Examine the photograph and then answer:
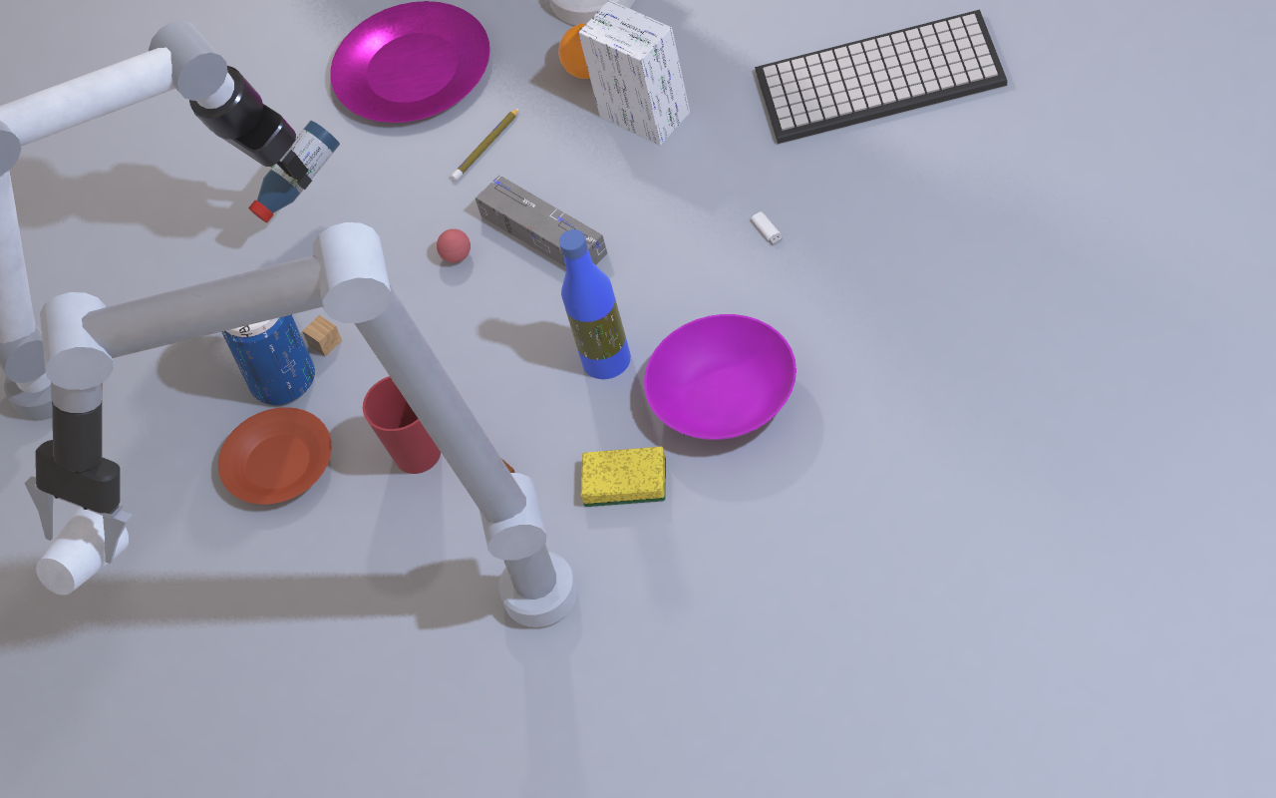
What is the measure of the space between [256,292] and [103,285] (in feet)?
3.096

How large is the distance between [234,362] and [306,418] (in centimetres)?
15.2

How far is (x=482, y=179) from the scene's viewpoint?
3303 millimetres

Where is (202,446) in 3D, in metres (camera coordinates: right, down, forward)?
(-0.531, 0.058, 3.122)

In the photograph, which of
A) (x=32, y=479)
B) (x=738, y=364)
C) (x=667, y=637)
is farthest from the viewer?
(x=738, y=364)

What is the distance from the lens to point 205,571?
9.887 feet

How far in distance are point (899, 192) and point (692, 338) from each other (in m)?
0.340

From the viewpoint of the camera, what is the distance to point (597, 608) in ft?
9.500

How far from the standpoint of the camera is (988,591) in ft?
9.276

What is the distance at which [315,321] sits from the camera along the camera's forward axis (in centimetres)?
316.9

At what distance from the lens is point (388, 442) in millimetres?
2984

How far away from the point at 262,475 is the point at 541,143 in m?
0.589

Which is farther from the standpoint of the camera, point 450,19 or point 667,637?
point 450,19

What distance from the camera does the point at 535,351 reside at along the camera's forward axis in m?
3.125

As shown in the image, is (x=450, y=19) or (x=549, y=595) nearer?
(x=549, y=595)

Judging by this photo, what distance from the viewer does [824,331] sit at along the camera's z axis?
307.1cm

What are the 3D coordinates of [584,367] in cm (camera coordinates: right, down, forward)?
(-6.4, -3.8, 308.6)
